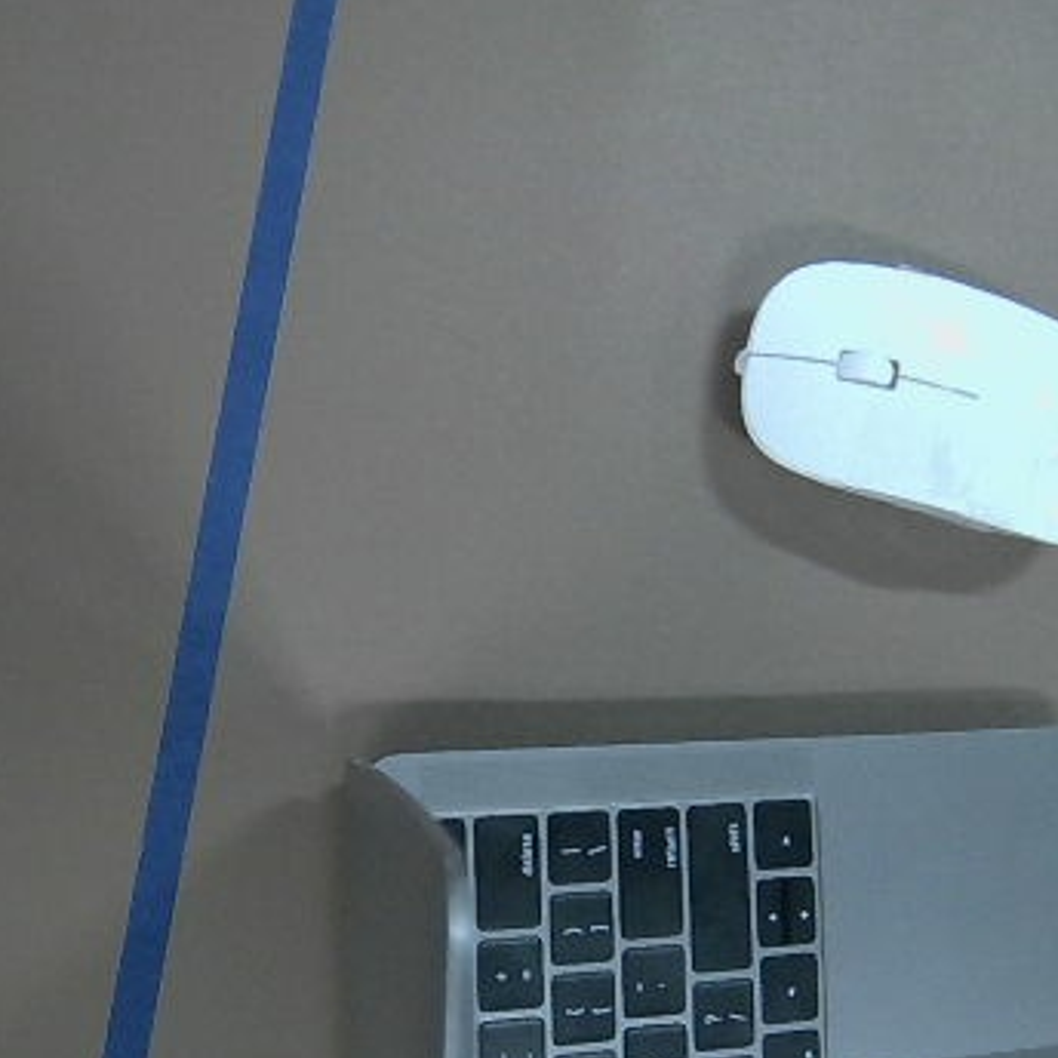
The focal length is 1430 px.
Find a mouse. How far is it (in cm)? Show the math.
Pixel: (911, 389)
Edges: (897, 501), (962, 283)
Apparent span = √((962 - 897)² + (501 - 283)²) = 227 px
True span ≈ 6.0 cm
Distance from the camera = focal length × true span / apparent span = 1430 × 6.0 / 227 = 37.8 cm
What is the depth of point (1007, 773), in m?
0.365
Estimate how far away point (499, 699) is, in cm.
34.8
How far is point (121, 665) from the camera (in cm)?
32.2
